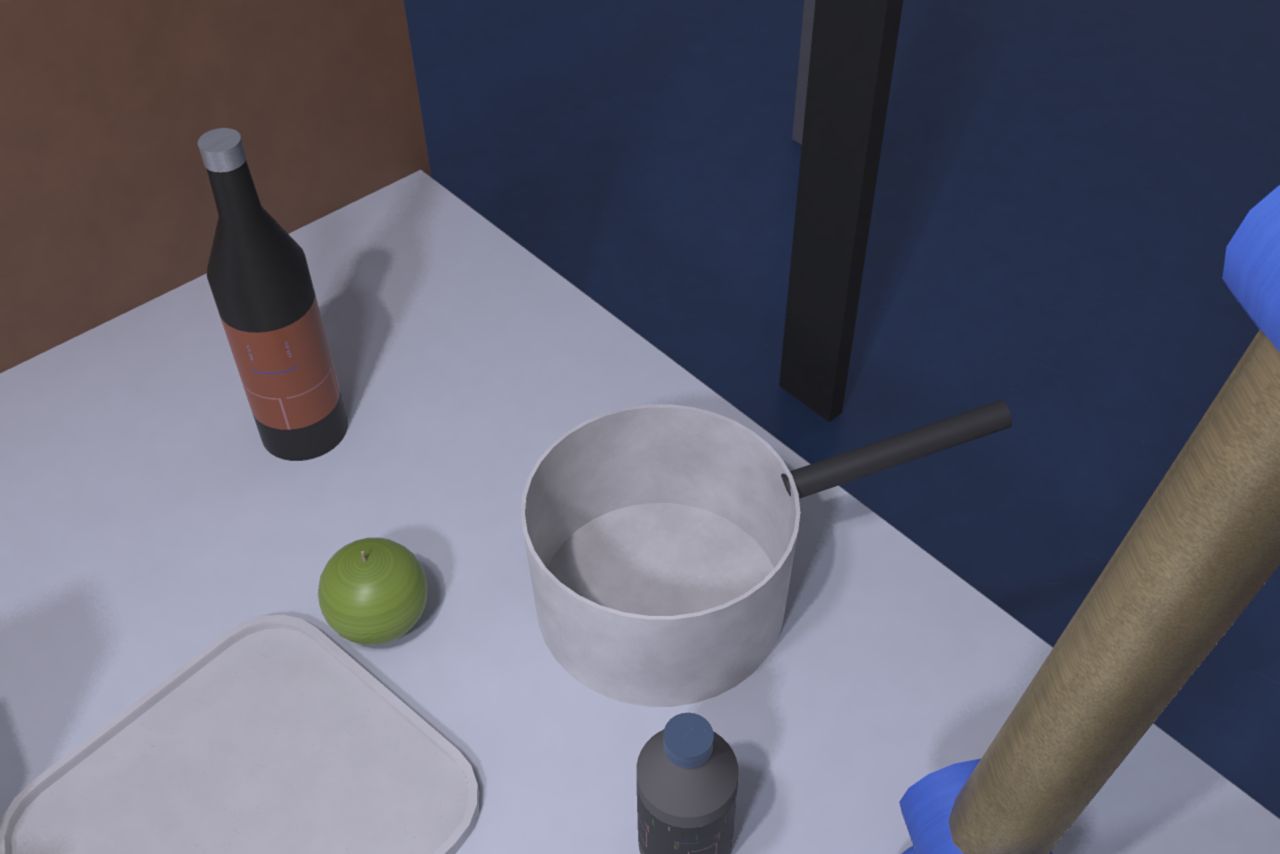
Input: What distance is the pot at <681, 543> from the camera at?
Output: approximately 40.7 inches
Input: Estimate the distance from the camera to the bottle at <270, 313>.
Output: approximately 38.8 inches
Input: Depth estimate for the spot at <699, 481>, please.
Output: approximately 40.8 inches
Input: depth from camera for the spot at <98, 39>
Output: approximately 42.3 inches
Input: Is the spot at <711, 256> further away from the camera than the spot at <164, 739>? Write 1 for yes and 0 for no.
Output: 1
